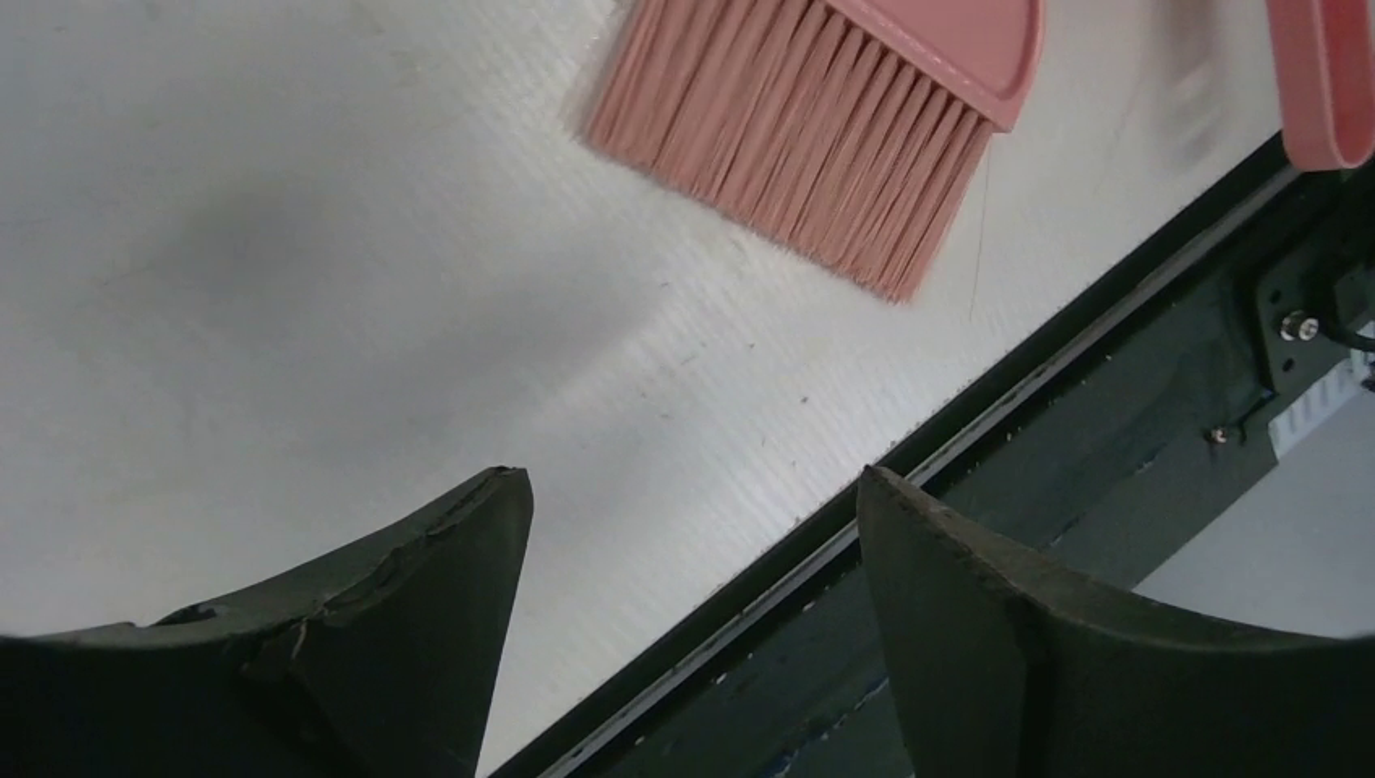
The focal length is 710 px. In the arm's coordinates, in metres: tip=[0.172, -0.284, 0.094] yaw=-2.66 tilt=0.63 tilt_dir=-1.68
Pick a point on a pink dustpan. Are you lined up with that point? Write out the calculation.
Pink dustpan: pixel (1315, 114)
Spot straight below the gripper: (610, 374)
Gap right in the image ≈ 0.206 m
Gap up in the image ≈ 0.075 m
Image right, in the arm's axes = (cos(yaw), sin(yaw)) = (cos(-2.66), sin(-2.66)) = (-0.886, -0.463)
Image up, in the arm's axes = (-sin(yaw), cos(yaw)) = (0.463, -0.886)
Move = gap right × image right + gap up × image up = 0.206 × (-0.886, -0.463) + 0.075 × (0.463, -0.886) = (-0.148, -0.162) m
Target = tip + move = (0.172, -0.284) + (-0.148, -0.162) = (0.024, -0.446) m
Length of the move = √((-0.148)² + (-0.162)²) = 0.219 m
Lined up (within 0.02 m)? 0.219 ≥ 0.02, so no
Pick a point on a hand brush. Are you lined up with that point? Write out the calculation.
Hand brush: pixel (809, 112)
Spot straight below the gripper: (610, 374)
Gap right in the image ≈ 0.062 m
Gap up in the image ≈ 0.075 m
Image right, in the arm's axes = (cos(yaw), sin(yaw)) = (cos(-2.66), sin(-2.66)) = (-0.886, -0.463)
Image up, in the arm's axes = (-sin(yaw), cos(yaw)) = (0.463, -0.886)
Move = gap right × image right + gap up × image up = 0.062 × (-0.886, -0.463) + 0.075 × (0.463, -0.886) = (-0.020, -0.095) m
Target = tip + move = (0.172, -0.284) + (-0.020, -0.095) = (0.152, -0.379) m
Length of the move = √((-0.020)² + (-0.095)²) = 0.097 m
Lined up (within 0.02 m)? 0.097 ≥ 0.02, so no
